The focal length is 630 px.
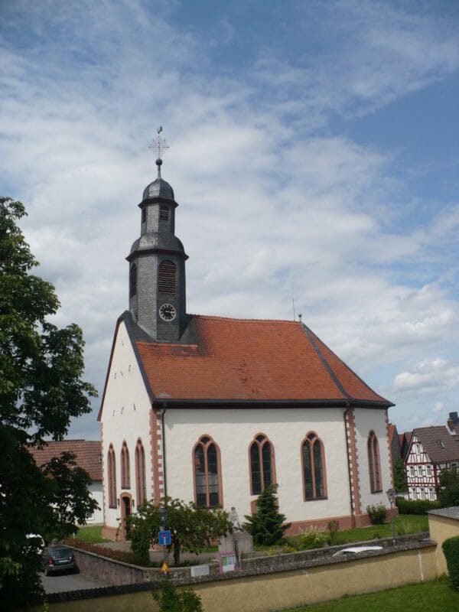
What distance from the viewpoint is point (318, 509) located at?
2962cm

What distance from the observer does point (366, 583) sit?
18000 mm

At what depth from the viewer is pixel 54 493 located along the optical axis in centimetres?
1443

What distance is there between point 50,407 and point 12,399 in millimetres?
1118

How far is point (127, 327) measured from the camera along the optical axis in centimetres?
3011

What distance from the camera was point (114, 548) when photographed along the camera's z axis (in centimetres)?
2742

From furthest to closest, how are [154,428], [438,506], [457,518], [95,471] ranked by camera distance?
1. [95,471]
2. [438,506]
3. [154,428]
4. [457,518]

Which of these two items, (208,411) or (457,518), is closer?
(457,518)

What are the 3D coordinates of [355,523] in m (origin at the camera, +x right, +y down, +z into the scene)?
(6.06, 10.48, 30.16)

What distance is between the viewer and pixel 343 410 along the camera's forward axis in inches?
1238

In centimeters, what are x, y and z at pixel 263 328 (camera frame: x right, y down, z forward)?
(186, 123, 3419)

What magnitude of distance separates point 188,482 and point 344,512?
8.34m

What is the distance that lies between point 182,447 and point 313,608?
38.5 feet

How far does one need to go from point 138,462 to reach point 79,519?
44.1 ft

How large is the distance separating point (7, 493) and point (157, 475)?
13110 millimetres

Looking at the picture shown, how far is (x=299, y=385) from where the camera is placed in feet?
102

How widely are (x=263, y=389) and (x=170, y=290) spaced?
669 cm

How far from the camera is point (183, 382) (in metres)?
28.5

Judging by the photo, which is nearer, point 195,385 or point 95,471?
point 195,385

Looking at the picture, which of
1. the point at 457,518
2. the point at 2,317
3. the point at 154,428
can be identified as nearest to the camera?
the point at 2,317

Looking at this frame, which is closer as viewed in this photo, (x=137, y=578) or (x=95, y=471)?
(x=137, y=578)

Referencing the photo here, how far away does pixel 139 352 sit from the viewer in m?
29.0

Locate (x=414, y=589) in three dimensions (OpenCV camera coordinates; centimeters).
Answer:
(528, 810, 1791)
